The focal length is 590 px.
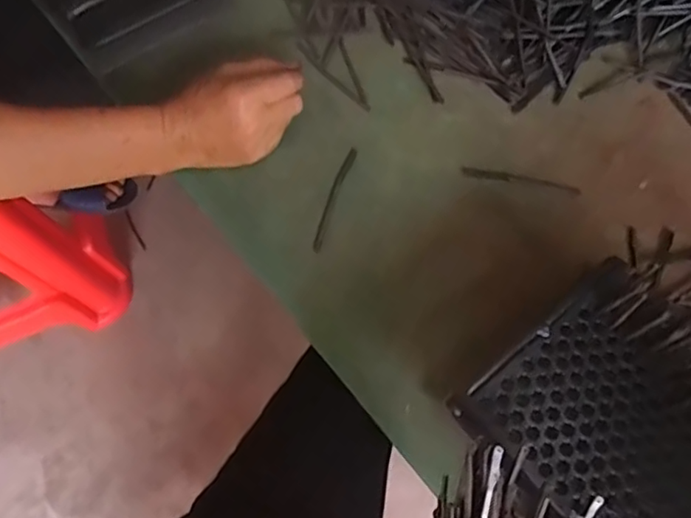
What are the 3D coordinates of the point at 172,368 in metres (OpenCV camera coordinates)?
(-0.302, 0.191, 1.030)

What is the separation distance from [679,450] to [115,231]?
3.050 feet

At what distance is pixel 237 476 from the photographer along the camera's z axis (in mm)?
497

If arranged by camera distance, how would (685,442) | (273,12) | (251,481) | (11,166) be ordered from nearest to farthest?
1. (685,442)
2. (11,166)
3. (251,481)
4. (273,12)

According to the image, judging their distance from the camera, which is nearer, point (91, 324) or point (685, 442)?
point (685, 442)

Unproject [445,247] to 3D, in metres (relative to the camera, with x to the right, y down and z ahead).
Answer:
(0.079, -0.009, 0.468)

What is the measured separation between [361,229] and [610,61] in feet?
0.911

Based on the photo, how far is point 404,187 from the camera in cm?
48.6

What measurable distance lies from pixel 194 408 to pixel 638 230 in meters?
0.787

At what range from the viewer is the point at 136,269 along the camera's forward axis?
3.486ft

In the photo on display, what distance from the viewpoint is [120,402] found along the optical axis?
1.002 m

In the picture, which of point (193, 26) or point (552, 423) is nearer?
point (552, 423)

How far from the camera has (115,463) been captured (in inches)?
38.62

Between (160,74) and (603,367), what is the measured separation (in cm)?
43.3

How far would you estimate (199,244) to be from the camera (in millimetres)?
1066

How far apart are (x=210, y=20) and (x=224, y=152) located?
13.6 cm

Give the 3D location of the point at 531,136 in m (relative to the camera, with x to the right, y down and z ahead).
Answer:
(0.160, -0.105, 0.505)

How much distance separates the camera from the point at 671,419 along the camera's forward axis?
1.141 feet

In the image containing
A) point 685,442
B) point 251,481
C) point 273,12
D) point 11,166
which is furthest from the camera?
point 273,12

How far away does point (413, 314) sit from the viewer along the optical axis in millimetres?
455

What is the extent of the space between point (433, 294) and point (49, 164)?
300 mm

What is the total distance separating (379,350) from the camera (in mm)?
444
